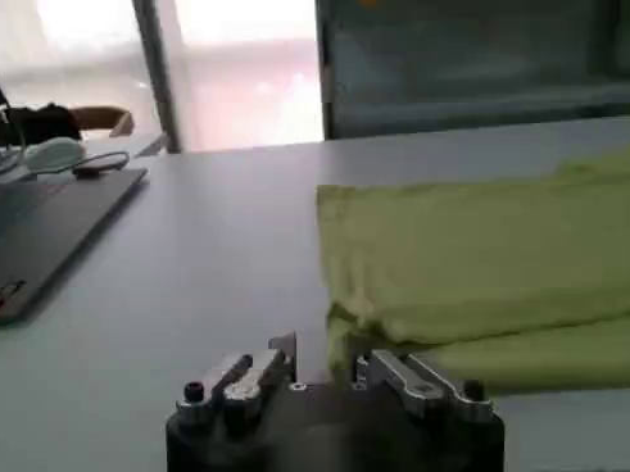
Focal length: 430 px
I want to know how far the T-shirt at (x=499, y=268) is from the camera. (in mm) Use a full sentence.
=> Measured from the camera, the T-shirt at (x=499, y=268) is 314 mm away.
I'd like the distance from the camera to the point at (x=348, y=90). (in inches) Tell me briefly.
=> The point at (x=348, y=90) is at a depth of 59.7 in.
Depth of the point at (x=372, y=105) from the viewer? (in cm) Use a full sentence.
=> The camera is separated from the point at (x=372, y=105) by 126.3 cm.
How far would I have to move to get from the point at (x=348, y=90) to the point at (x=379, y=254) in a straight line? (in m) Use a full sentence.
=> In the real scene, the point at (x=348, y=90) and the point at (x=379, y=254) are separated by 1.288 m, point to point.
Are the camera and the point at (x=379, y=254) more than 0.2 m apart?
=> yes
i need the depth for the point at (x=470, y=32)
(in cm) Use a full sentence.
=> Measured from the camera, the point at (x=470, y=32) is 146.0 cm away.
